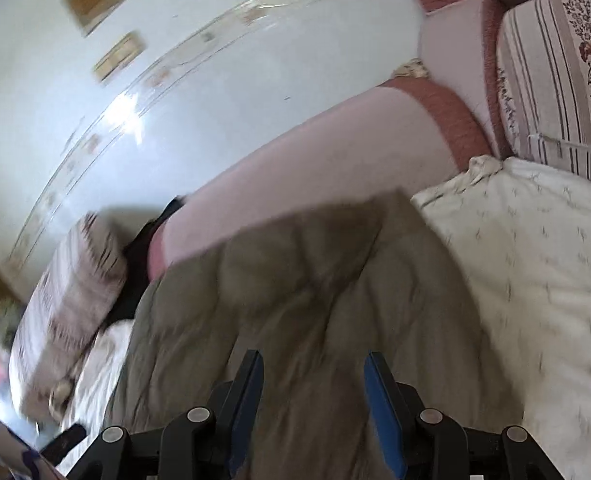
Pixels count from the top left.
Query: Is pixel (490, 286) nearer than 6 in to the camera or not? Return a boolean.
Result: False
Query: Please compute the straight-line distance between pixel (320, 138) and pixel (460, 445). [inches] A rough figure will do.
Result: Approximately 22 in.
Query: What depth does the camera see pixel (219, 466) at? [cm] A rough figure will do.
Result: It's about 6 cm away.
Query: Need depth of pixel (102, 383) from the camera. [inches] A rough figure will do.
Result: Maybe 23 in.
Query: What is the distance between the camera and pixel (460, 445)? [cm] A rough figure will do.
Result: It's 5 cm away.
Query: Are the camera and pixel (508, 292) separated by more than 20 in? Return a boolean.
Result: False
